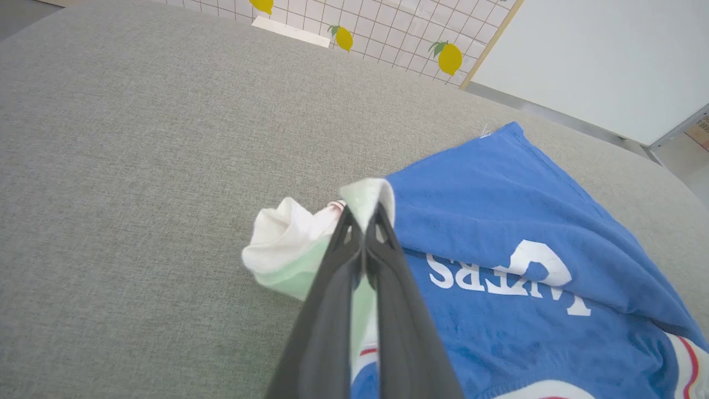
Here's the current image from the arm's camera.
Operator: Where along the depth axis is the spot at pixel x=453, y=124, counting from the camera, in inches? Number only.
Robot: 12.9
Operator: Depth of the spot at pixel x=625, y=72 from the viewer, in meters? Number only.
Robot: 1.031
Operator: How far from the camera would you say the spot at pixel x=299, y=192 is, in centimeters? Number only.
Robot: 20.7
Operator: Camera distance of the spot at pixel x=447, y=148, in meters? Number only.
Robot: 0.294
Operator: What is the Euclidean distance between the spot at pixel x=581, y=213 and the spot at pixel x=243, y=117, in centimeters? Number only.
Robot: 33.0
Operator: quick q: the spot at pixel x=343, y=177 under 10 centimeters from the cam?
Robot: no
